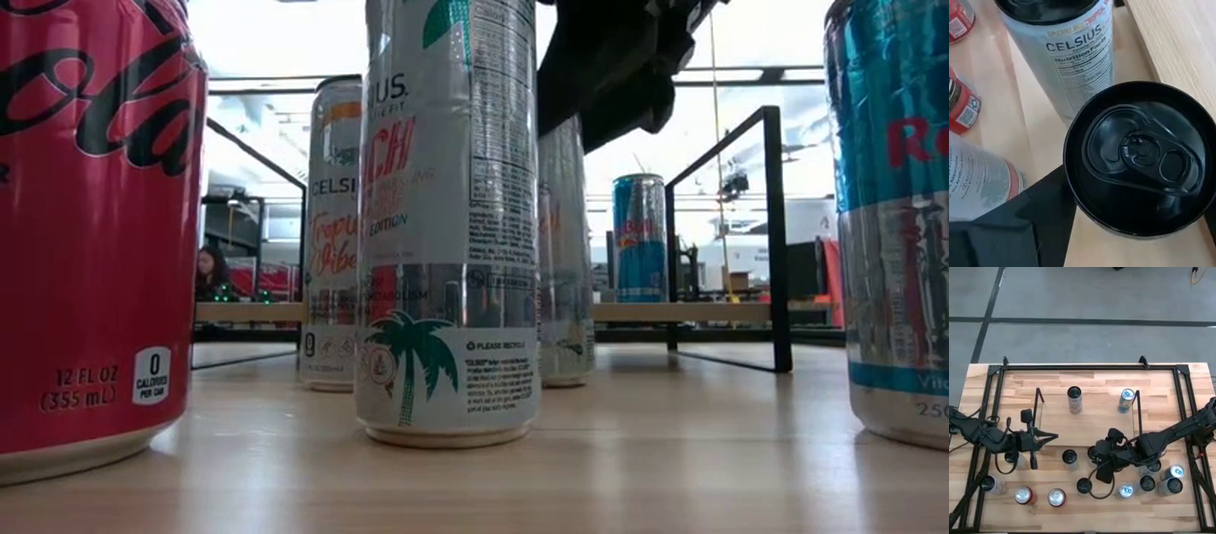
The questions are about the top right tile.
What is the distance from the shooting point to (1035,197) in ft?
0.24

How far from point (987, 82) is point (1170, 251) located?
0.26m

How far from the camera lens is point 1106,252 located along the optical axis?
0.21 metres

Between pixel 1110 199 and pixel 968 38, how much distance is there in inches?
12.29

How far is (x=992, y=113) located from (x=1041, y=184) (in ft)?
0.69

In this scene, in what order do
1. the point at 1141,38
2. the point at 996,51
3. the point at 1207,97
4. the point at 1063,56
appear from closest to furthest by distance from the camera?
the point at 1063,56
the point at 1207,97
the point at 1141,38
the point at 996,51

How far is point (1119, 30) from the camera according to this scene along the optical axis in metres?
0.29

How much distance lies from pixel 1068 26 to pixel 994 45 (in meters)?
0.23

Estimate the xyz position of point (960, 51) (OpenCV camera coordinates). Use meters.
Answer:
(-0.143, -0.097, 0.309)

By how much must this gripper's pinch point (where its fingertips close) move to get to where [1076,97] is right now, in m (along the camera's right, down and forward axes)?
(-0.031, -0.042, 0.059)

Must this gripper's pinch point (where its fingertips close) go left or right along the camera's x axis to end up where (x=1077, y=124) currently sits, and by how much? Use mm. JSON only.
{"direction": "left", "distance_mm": 29}

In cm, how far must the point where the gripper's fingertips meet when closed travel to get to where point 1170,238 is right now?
13.4

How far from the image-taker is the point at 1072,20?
107mm

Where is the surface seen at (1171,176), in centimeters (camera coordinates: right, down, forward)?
(2.8, 1.3, 7.1)

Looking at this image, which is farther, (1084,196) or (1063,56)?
(1063,56)

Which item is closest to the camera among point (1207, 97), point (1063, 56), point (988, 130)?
point (1063, 56)

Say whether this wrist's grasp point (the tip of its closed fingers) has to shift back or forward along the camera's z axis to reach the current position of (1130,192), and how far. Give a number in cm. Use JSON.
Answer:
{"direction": "back", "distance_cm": 3.4}

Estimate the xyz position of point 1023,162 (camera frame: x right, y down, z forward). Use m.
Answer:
(-0.057, 0.029, 0.249)

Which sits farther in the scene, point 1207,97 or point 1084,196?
point 1207,97

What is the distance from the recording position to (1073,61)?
0.422 ft

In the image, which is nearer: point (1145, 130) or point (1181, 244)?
point (1145, 130)

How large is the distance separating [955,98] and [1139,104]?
196 millimetres

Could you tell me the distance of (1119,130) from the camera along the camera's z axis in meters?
0.08

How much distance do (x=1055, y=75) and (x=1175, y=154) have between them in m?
0.09

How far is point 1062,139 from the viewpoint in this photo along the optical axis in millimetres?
252

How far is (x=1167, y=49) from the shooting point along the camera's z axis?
220 mm

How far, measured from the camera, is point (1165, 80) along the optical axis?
8.22 inches
